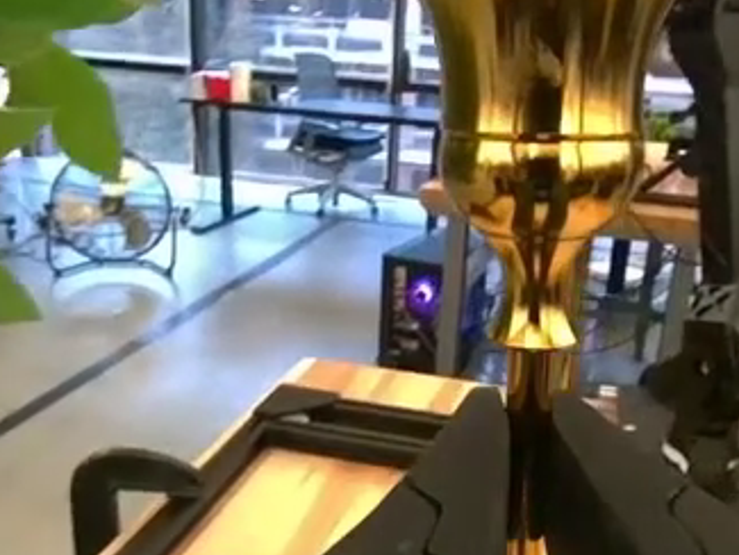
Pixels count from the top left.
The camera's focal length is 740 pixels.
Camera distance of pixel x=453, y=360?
2.20 meters.

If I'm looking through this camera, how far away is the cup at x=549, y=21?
0.08 meters.

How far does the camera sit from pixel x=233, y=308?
3.86 meters.

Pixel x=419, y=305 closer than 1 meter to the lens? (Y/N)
N.

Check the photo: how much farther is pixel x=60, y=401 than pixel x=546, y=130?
2.76 meters.

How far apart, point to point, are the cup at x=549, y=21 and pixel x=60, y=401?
3.03 meters.

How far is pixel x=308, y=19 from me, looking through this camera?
5.09 meters.

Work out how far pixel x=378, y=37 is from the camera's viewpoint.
5.03 meters.

